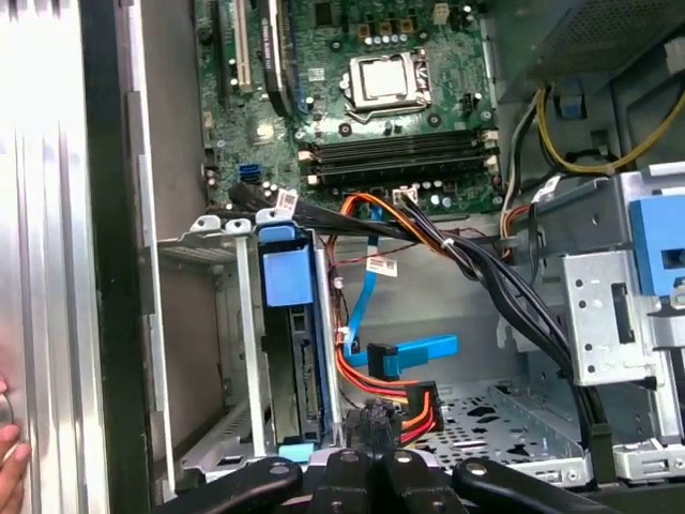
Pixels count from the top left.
Query: how far point (x=470, y=151) from point (x=576, y=271)
Give it in inches.
Result: 6.9 inches
Query: The black connector at (x=375, y=423) and point (x=155, y=157): which is further from the camera?
Result: point (x=155, y=157)
Query: Find the distance between point (x=329, y=393) and the camera. Give it in inches.
Result: 8.4 inches
Query: i need the depth for the disk at (x=287, y=283)
Give it in inches.
Result: 8.1 inches
Query: What's the camera depth reading for point (x=101, y=263)? Give it in inches.
Result: 7.6 inches
Query: point (x=576, y=271) or point (x=470, y=151) nearer to camera
Result: point (x=576, y=271)
Query: Depth check: is point (x=44, y=383) in front of point (x=132, y=54) from the camera's point of view? Write 1 for yes and 0 for no.
Result: 0
Query: What is the direct line distance between point (x=155, y=157) and point (x=101, y=263)? Give it in inches.
Result: 3.8 inches
